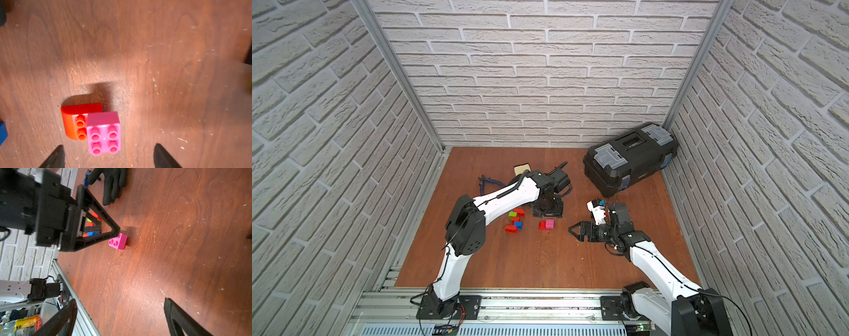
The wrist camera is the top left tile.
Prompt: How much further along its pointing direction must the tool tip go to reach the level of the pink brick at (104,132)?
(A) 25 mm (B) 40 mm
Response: A

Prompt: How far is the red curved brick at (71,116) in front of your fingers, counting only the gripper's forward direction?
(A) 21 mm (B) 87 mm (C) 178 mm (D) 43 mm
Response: D

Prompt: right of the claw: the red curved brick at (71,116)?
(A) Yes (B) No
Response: B

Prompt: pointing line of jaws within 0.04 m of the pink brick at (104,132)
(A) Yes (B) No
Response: A

